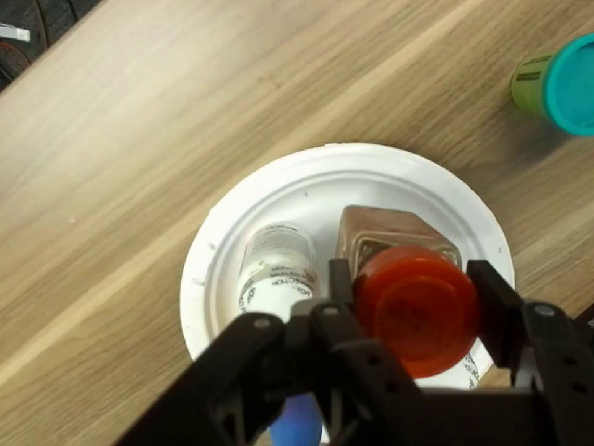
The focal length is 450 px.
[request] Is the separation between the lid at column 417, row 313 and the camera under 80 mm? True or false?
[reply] false
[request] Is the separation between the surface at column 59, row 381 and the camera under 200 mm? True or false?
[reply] false
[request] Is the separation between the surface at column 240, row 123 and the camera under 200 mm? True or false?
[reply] false
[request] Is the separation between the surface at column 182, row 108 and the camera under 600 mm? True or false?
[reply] true
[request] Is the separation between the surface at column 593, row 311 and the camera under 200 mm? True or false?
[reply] false
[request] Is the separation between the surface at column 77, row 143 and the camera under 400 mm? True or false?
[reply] true
